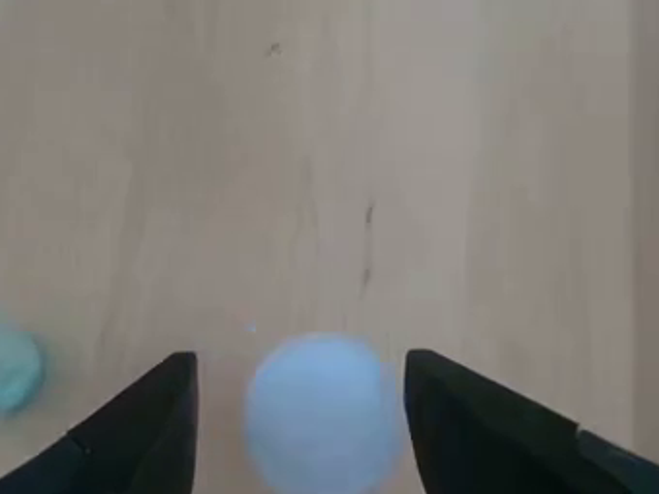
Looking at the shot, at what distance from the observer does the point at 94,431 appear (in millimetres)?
70

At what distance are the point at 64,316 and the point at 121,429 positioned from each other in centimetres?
9.6

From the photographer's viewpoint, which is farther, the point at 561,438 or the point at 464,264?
the point at 464,264

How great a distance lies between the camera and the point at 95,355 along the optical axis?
0.155m

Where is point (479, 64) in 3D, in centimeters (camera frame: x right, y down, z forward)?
(4.3, -5.3, 19.3)

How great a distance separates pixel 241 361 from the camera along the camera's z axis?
16.0cm

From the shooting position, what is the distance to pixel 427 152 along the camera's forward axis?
18.3 cm

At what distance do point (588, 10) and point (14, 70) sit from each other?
17.2cm

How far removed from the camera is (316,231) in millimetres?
172

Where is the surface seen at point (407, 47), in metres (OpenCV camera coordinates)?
(0.022, -0.059, 0.192)

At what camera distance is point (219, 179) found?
17.2 cm

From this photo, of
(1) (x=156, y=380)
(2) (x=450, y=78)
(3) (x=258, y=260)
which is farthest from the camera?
(2) (x=450, y=78)

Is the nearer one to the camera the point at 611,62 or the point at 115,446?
the point at 115,446

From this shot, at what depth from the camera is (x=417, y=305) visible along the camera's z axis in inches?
6.72

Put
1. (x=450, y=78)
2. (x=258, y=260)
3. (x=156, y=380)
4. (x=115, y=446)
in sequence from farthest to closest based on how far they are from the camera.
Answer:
(x=450, y=78), (x=258, y=260), (x=156, y=380), (x=115, y=446)

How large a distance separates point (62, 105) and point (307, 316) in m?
0.091

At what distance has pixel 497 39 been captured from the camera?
7.74 inches

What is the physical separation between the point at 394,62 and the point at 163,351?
106 mm

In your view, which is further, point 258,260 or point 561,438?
point 258,260

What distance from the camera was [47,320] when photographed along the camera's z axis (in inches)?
6.11

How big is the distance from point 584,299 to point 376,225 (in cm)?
5.9

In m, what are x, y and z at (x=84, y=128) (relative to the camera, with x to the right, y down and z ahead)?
(-0.069, -0.033, 0.170)

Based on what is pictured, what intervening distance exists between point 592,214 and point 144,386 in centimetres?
14.4
